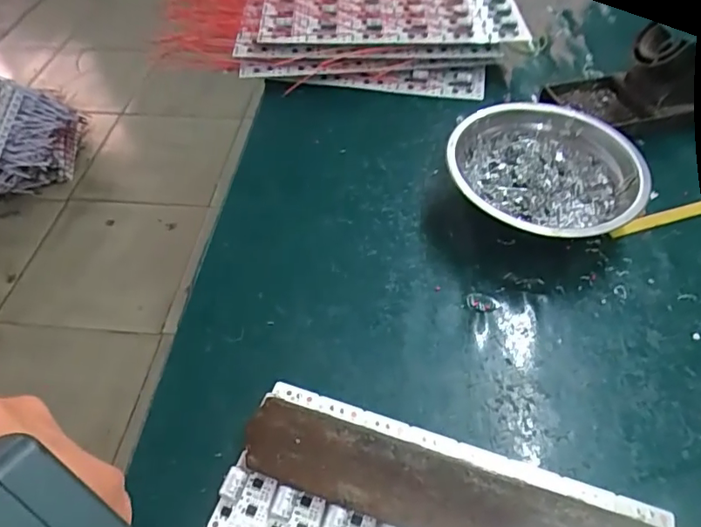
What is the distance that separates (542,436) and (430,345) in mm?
75

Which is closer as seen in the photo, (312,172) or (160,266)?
(312,172)

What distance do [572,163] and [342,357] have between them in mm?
220

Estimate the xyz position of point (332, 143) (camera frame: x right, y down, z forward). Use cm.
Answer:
(-1.4, -9.4, 40.7)

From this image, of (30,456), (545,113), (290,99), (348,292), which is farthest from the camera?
(290,99)

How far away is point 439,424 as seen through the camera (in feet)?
0.889

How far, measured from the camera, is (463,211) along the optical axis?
35.8cm

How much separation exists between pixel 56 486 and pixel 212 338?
0.172m

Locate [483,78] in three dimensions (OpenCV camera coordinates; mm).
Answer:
(115, -159, 451)

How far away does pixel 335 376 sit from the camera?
288 millimetres

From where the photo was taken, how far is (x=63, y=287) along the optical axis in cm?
136.0

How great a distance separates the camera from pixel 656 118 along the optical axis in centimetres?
40.5

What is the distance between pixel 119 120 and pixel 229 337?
1749 millimetres

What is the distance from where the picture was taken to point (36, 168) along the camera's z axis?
1.489m

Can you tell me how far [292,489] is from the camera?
24.3 cm

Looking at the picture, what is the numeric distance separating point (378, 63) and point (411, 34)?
0.112 ft

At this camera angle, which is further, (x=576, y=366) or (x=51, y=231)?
(x=51, y=231)

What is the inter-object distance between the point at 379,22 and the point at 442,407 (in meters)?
0.310

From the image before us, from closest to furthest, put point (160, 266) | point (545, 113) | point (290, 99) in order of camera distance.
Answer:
point (545, 113), point (290, 99), point (160, 266)

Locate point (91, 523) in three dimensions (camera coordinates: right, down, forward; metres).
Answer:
(-0.069, 0.069, 0.138)

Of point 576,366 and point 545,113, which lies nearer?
point 576,366

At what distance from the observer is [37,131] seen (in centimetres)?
151.5

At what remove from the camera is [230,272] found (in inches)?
13.19
